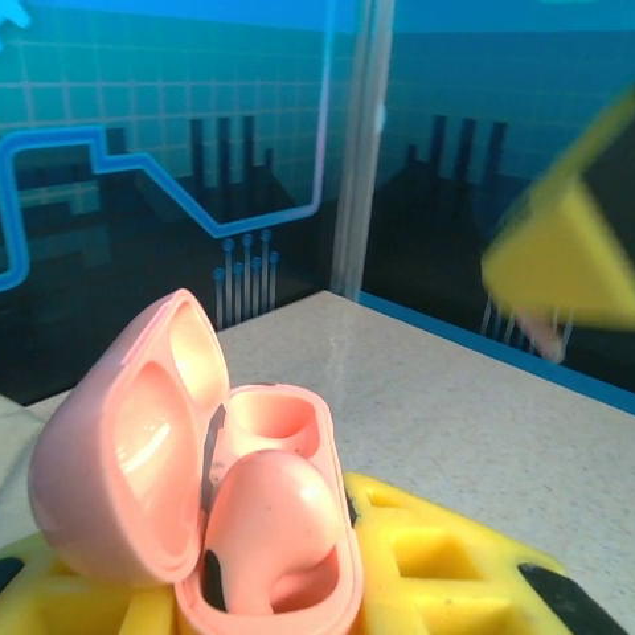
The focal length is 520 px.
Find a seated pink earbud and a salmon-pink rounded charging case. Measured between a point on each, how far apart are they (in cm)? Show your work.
Seated pink earbud: at (277, 519), depth ≈ 5.2 cm
Salmon-pink rounded charging case: at (132, 400), depth ≈ 6.0 cm
Offset in the image plane ≈ 2.0 cm
Depth offset = 6.0 - 5.2 = 0.8 cm
Straight-line distance = √(offset in the image plane² + depth offset²) = √(2.0² + 0.8²) = 2.2 cm
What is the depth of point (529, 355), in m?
0.744
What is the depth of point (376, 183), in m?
0.848
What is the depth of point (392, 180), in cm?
82.5
